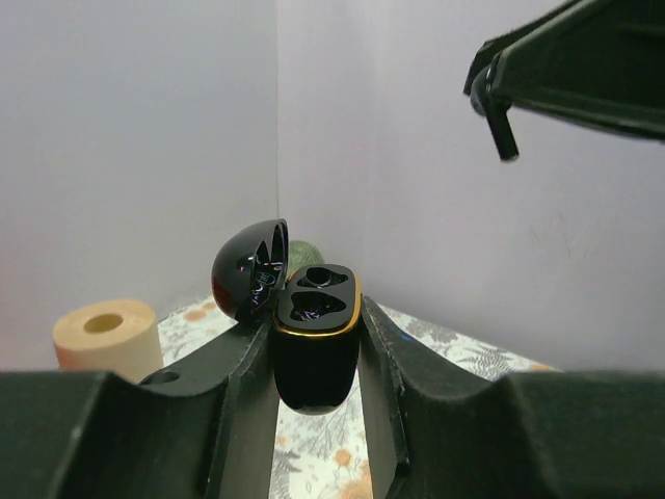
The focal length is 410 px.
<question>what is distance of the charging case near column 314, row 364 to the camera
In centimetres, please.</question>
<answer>approximately 11 centimeters</answer>
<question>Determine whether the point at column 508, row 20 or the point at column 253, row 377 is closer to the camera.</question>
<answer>the point at column 253, row 377</answer>
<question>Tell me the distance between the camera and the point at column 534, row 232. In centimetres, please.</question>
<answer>approximately 64 centimeters</answer>
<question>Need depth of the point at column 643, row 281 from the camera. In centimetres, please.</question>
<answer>approximately 57 centimeters</answer>
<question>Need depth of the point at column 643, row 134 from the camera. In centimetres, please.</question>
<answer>approximately 15 centimeters</answer>
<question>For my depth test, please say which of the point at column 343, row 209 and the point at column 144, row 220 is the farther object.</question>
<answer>the point at column 343, row 209</answer>
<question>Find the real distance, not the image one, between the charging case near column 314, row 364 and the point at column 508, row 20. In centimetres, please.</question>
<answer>approximately 63 centimeters</answer>
